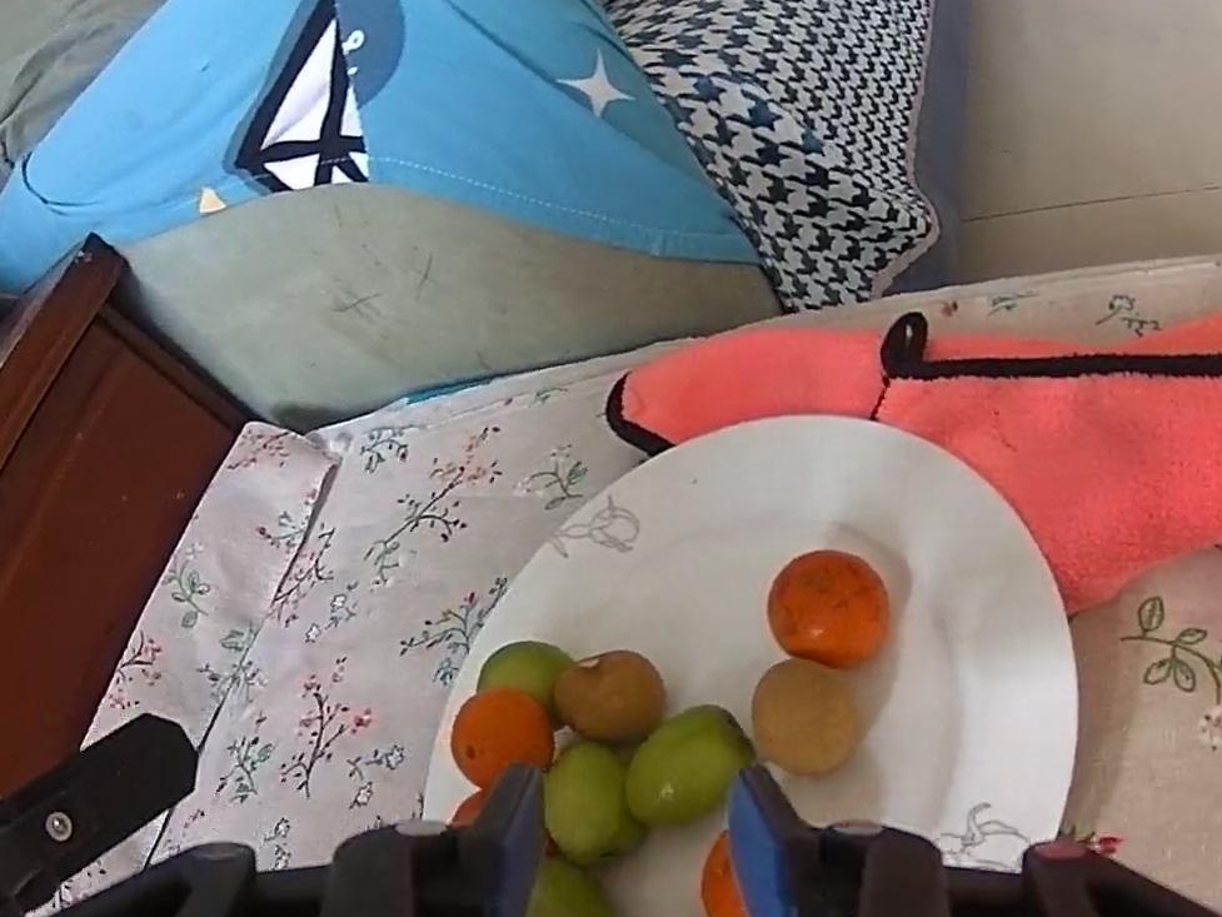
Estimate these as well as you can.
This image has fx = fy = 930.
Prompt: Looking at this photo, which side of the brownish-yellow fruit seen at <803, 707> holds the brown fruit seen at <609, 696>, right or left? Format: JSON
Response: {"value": "left"}

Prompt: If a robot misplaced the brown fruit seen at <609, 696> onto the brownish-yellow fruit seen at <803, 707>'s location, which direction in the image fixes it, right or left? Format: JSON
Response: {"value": "left"}

